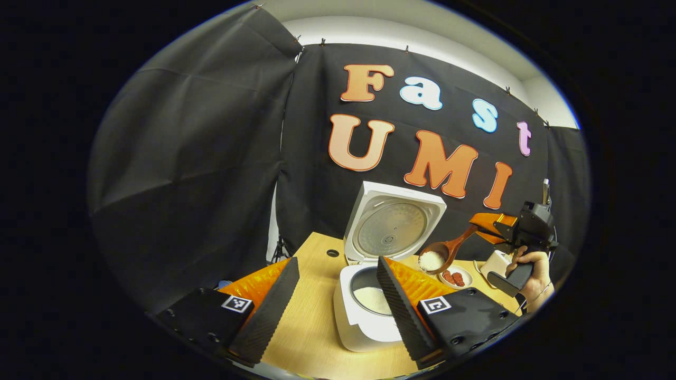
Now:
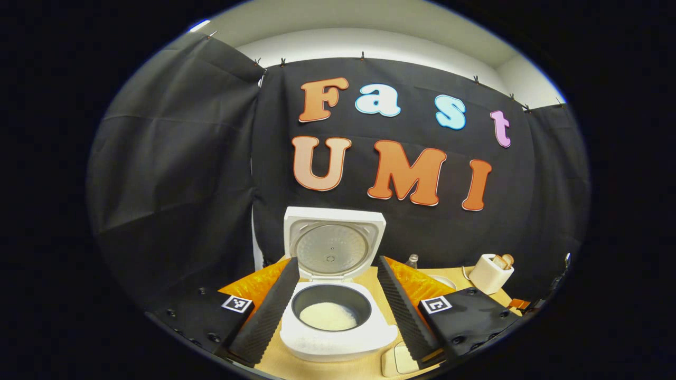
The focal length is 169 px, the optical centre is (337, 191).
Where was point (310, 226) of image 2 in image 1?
[385, 203]
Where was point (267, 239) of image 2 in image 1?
[287, 217]
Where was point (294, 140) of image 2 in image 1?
[334, 117]
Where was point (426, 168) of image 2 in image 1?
[459, 163]
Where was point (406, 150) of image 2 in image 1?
[444, 143]
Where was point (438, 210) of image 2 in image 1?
[464, 204]
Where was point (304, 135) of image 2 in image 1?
[345, 114]
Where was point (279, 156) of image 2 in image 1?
[312, 132]
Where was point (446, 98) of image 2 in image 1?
[482, 103]
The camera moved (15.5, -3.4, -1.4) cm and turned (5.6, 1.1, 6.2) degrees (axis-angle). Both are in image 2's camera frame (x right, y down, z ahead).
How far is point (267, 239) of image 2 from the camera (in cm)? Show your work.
Match in image 1: (287, 217)
Lens distortion: too large to triangulate
Depth by eye ≈ 101.5 cm
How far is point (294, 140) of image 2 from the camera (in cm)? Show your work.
Match in image 1: (334, 117)
Lens distortion: too large to triangulate
Depth by eye ≈ 85.8 cm
